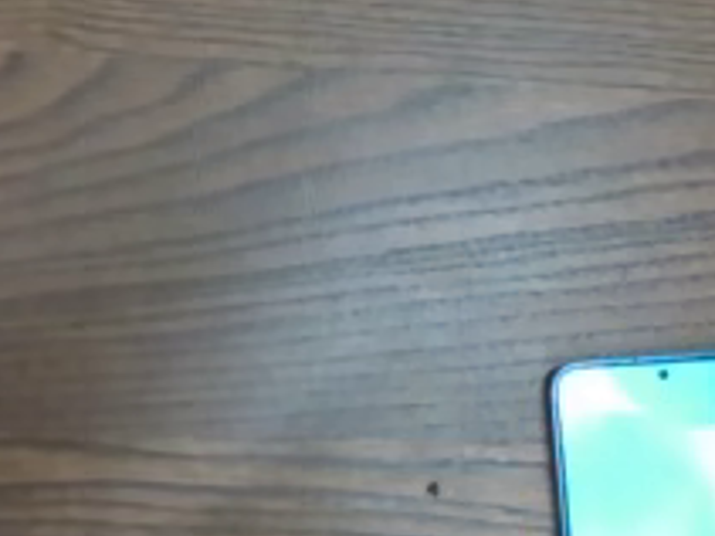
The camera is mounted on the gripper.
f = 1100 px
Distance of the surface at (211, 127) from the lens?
0.358m
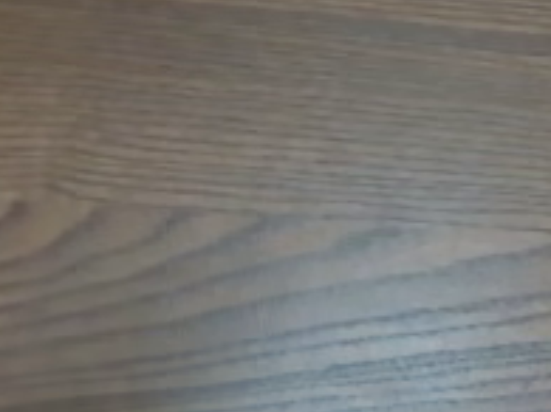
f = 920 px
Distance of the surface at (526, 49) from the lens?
0.401m
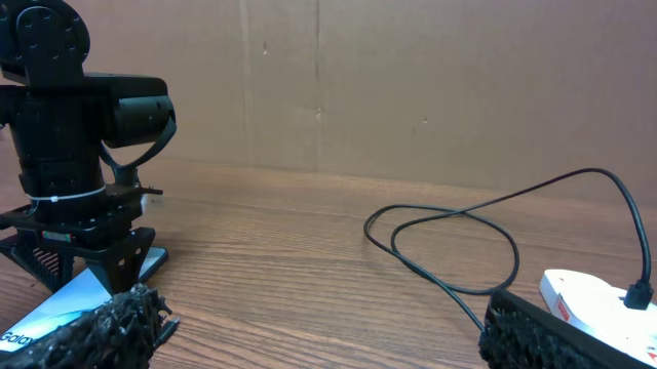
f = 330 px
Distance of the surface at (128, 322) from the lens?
0.080m
